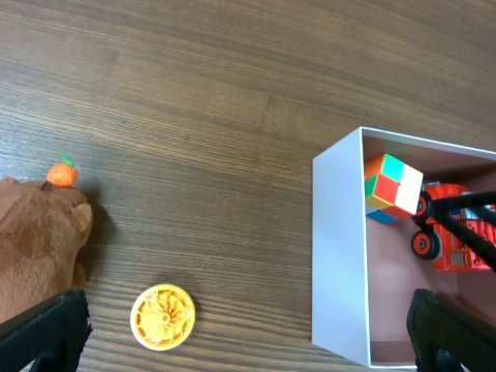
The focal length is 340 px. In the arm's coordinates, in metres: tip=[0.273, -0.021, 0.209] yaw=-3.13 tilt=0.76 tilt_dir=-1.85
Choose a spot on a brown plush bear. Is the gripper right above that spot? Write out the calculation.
Brown plush bear: at (7, 253)
Where the gripper would land: (182, 286)
Offset right in the image ≈ -0.113 m
Offset up in the image ≈ 0.020 m
Image right, in the arm's axes = (cos(yaw), sin(yaw)) = (cos(-3.13), sin(-3.13)) = (-1.000, -0.012)
Image up, in the arm's axes = (-sin(yaw), cos(yaw)) = (0.012, -1.000)
Move = offset right × image right + offset up × image up = -0.113 × (-1.000, -0.012) + 0.020 × (0.012, -1.000) = (0.113, -0.019) m
Target = tip + move = (0.273, -0.021) + (0.113, -0.019) = (0.386, -0.040) m
Length of the move = √(0.113² + (-0.019)²) = 0.115 m
Lined up (within 0.02 m)? 0.115 ≥ 0.02, so no
